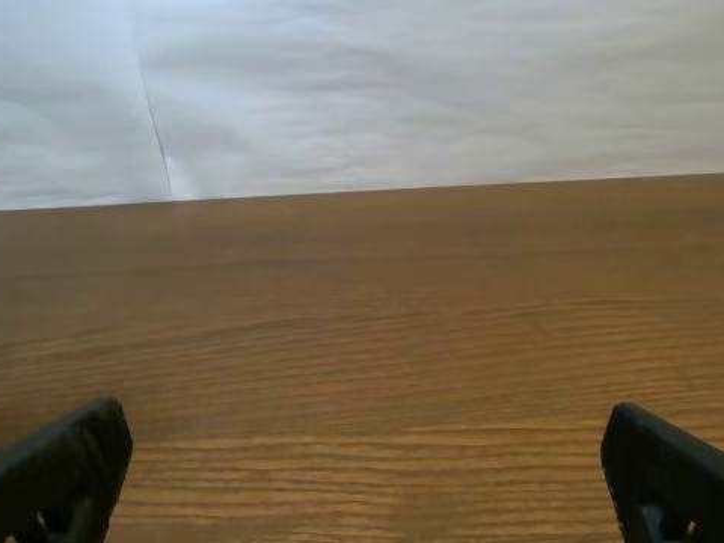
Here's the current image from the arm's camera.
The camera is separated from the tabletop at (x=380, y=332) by 40.2 centimeters.
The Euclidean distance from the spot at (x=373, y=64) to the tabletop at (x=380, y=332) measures 32.8 centimeters.
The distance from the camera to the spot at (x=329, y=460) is 30.0 centimeters.
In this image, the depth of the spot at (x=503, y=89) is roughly 58.3 centimeters.
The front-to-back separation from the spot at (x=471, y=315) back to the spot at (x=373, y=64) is 14.9 centimeters.
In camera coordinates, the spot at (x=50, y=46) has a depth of 54.1 centimeters.
